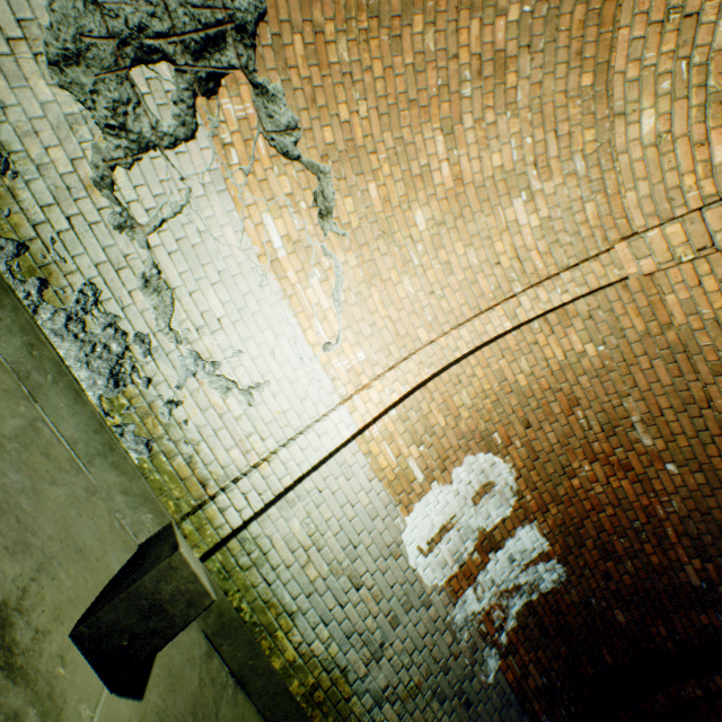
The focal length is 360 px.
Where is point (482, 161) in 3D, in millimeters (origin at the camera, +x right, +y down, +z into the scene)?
(1172, -1924, 3488)

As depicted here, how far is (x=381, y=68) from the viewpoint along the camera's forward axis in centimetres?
316

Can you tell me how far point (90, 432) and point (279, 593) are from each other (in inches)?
74.5

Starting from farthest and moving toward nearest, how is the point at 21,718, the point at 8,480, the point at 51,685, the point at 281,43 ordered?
the point at 281,43 → the point at 8,480 → the point at 51,685 → the point at 21,718

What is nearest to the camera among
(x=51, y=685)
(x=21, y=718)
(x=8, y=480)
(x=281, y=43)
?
(x=21, y=718)

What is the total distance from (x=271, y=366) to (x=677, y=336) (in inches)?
149

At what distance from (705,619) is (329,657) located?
4.55m

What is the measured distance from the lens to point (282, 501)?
3.08m

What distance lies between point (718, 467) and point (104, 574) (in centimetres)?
532

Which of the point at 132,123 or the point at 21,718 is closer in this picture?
the point at 21,718

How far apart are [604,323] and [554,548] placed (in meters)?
2.69

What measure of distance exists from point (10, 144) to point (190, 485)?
7.88 ft

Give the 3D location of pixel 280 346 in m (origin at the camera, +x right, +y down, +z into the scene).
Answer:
(-0.72, -0.13, 3.23)

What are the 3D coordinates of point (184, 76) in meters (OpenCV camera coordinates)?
(-1.25, -2.01, 2.55)

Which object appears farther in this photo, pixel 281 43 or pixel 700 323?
pixel 700 323

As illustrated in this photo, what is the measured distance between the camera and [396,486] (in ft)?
11.9

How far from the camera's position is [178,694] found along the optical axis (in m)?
2.06

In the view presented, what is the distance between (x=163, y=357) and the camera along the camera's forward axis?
2705mm

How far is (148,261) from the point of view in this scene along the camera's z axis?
2.63 m

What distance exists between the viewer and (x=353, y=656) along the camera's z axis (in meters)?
3.15

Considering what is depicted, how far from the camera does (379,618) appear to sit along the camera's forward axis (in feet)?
10.9

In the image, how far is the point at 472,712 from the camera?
3633 millimetres

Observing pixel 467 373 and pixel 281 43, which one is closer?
pixel 281 43
